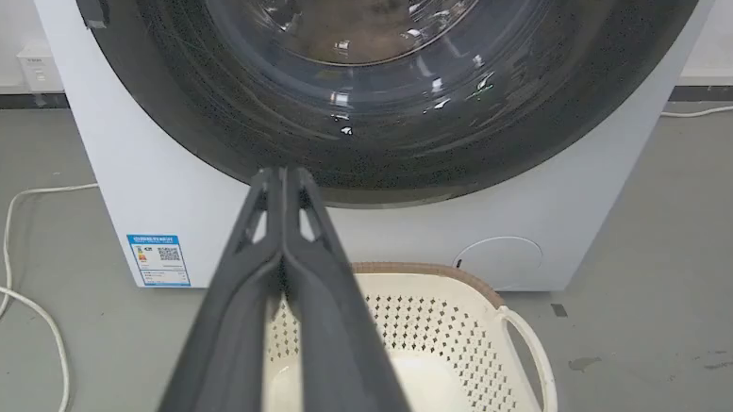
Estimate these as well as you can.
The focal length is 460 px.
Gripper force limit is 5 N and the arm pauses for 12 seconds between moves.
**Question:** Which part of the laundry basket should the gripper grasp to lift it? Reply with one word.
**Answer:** Handle

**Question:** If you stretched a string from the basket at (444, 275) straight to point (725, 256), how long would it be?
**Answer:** 542 mm

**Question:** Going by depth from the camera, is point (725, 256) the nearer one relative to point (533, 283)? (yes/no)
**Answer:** No

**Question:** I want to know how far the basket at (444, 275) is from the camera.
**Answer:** 556 mm

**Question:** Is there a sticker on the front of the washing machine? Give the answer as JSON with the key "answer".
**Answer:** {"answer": "yes"}

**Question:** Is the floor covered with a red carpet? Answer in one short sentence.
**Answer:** No, the floor is plain grey.

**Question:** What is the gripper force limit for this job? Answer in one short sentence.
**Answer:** The gripper force limit is 5 N.

